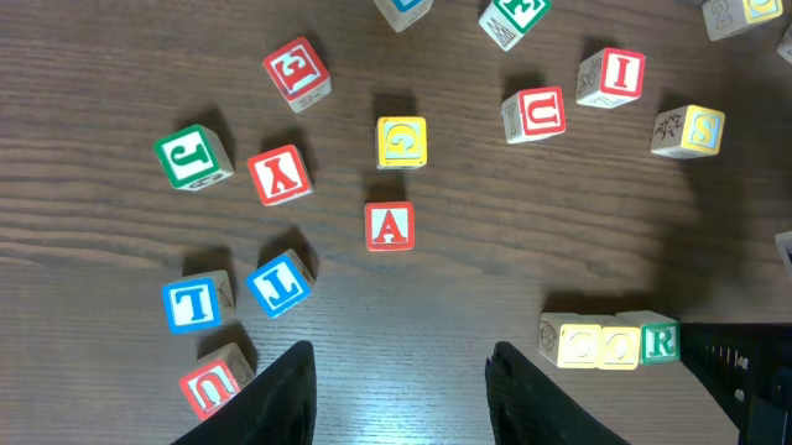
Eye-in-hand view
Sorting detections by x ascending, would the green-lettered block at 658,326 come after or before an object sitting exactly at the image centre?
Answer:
after
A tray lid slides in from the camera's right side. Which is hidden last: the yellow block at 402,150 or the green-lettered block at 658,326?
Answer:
the yellow block
